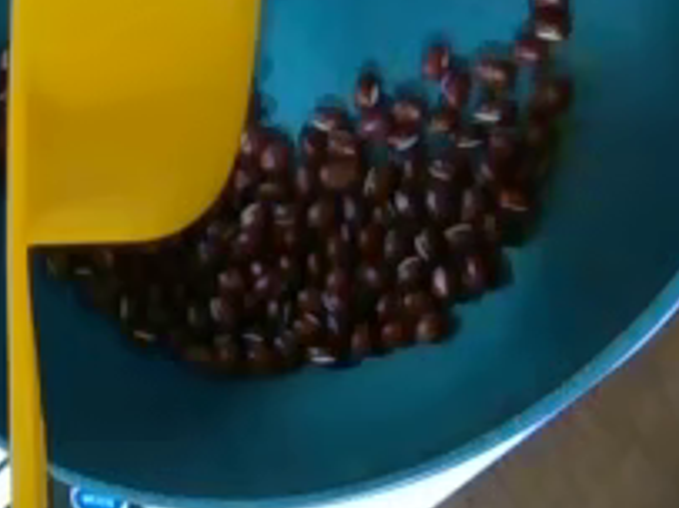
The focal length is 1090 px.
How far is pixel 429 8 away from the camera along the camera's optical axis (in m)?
0.234

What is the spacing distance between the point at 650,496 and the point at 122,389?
0.119 metres

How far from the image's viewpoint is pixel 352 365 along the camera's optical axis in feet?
0.742

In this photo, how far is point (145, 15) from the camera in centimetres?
12.4

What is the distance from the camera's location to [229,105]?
133mm

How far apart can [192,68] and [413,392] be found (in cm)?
10.5

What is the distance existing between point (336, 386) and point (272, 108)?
0.061 meters

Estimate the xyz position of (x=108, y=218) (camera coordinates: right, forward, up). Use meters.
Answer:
(-0.028, 0.133, 0.004)

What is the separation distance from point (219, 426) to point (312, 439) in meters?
0.019

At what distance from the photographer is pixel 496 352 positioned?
8.46 inches

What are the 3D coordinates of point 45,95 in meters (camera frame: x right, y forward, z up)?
(-0.033, 0.122, 0.018)

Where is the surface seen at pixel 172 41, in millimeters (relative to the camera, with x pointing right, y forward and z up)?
(-19, 126, 24)

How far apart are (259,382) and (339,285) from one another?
0.026m

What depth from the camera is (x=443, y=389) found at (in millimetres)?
214

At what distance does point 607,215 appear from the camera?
0.213m

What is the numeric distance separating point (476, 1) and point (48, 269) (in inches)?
4.12

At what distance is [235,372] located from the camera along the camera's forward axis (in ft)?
0.755

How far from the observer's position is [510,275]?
0.736ft
